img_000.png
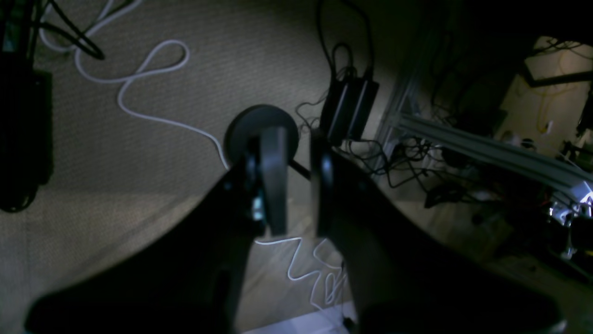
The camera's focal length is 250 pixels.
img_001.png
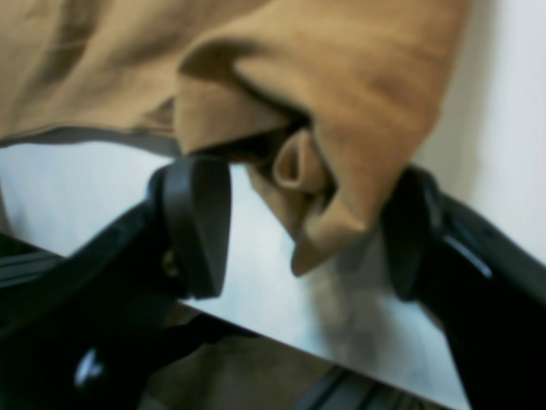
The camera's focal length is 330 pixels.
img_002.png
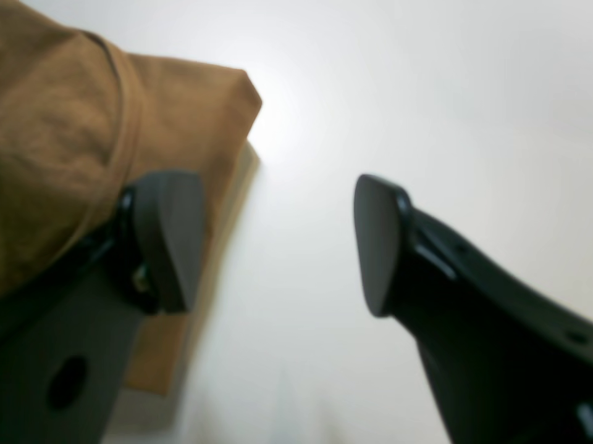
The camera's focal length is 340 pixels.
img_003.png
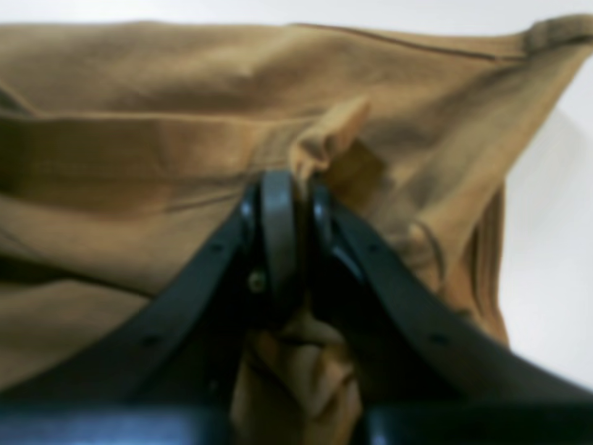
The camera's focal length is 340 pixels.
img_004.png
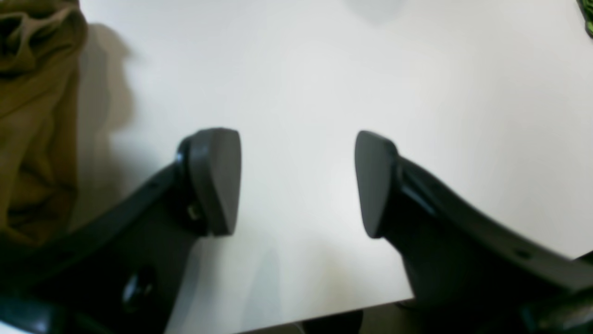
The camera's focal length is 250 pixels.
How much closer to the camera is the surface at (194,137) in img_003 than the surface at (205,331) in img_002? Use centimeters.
5.8 cm
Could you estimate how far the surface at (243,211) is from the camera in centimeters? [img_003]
9.7 cm
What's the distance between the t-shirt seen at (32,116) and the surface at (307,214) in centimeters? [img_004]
17.4 cm
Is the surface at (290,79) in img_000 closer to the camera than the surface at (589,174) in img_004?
no
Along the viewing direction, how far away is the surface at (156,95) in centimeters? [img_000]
33.1 cm
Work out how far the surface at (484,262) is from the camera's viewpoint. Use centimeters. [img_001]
6.2 cm
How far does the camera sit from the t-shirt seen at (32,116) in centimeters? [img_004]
14.0 cm
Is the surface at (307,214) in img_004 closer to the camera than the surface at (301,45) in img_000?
yes
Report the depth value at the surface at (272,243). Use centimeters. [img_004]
17.4 cm
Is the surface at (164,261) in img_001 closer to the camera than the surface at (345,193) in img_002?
yes
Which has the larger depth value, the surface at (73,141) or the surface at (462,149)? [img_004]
the surface at (462,149)
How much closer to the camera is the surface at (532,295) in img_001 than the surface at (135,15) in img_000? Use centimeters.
23.5 cm
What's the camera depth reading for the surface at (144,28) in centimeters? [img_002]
23.7 cm
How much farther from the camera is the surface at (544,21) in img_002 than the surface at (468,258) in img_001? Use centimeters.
22.5 cm
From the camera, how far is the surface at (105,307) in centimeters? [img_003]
12.3 cm
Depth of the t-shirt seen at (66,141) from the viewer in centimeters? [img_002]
15.8 cm
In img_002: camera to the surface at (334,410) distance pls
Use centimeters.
18.4 cm
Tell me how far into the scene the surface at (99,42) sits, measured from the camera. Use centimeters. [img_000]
28.1 cm
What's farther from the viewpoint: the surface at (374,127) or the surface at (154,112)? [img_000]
the surface at (374,127)
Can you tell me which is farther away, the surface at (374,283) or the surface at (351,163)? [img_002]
the surface at (351,163)
